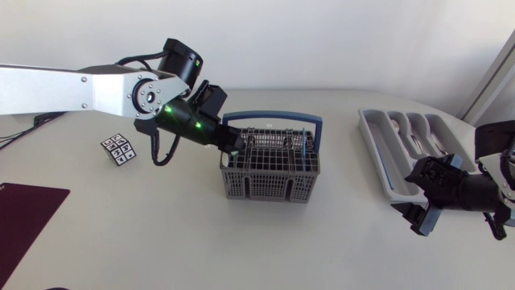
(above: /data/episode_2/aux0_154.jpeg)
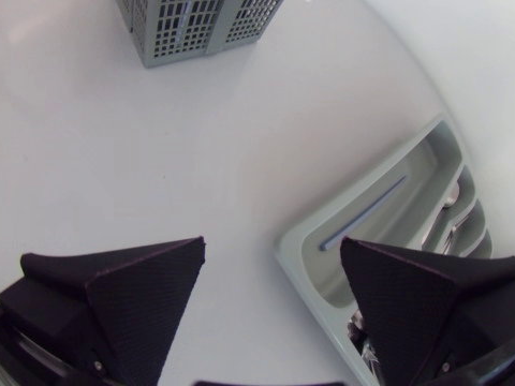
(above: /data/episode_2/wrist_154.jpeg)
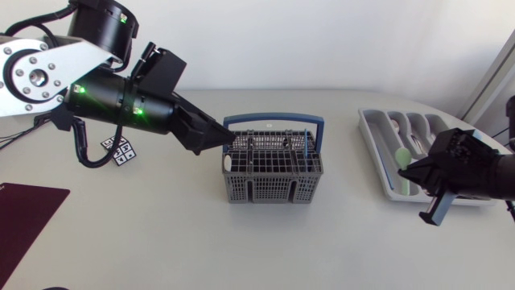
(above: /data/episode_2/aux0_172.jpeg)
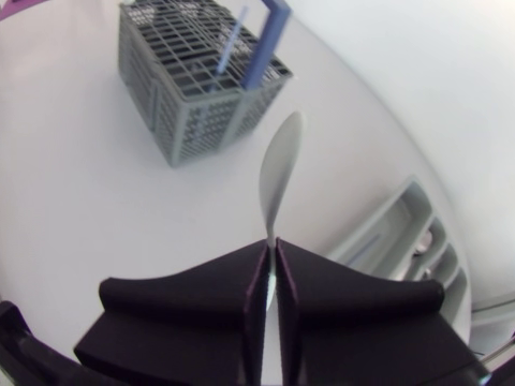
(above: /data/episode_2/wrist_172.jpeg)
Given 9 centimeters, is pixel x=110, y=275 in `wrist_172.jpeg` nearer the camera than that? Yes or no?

No

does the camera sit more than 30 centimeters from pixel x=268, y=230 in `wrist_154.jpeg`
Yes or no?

No

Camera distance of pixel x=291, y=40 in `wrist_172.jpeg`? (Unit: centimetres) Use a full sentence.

The depth of pixel x=291, y=40 in `wrist_172.jpeg` is 54.8 centimeters.

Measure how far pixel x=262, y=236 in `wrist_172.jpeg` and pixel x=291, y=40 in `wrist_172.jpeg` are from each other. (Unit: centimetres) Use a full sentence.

The real-world distance between pixel x=262, y=236 in `wrist_172.jpeg` and pixel x=291, y=40 in `wrist_172.jpeg` is approximately 52.3 centimeters.

